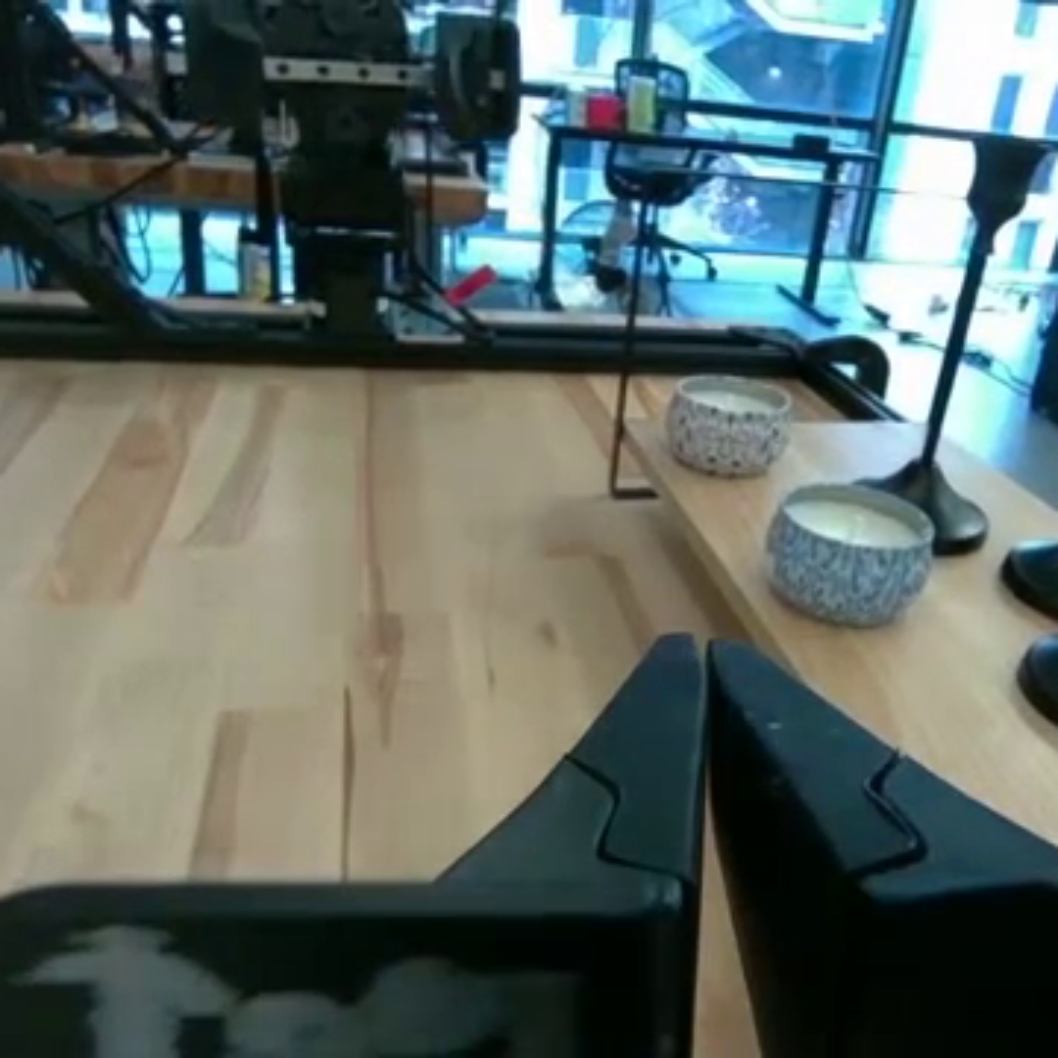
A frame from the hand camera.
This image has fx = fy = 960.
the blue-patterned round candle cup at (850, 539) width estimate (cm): 5.7
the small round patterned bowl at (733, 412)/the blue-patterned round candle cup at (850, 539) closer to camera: blue-patterned round candle cup
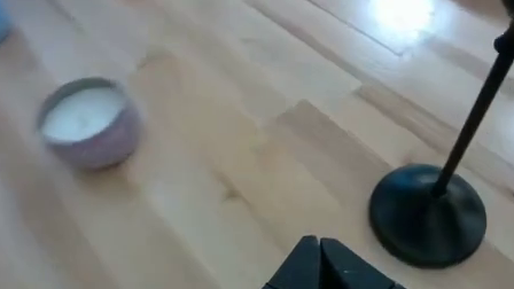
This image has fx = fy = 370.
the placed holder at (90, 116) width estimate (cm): 5.7
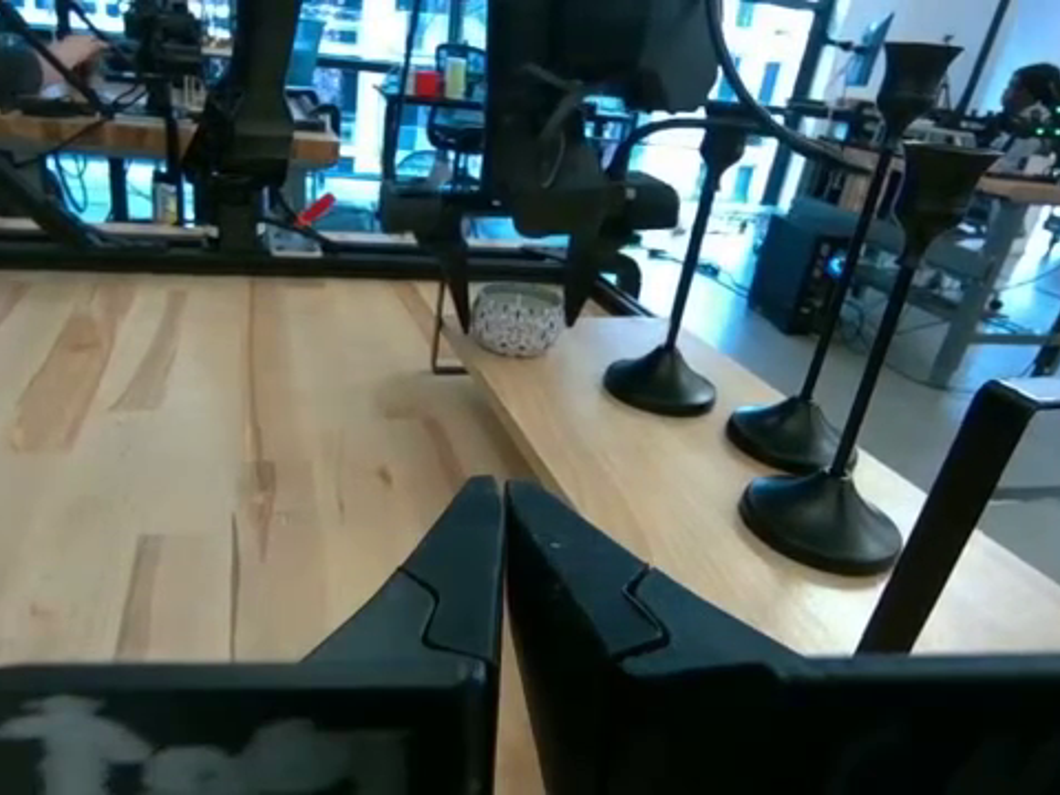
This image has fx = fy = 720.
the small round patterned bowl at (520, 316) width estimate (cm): 6.0
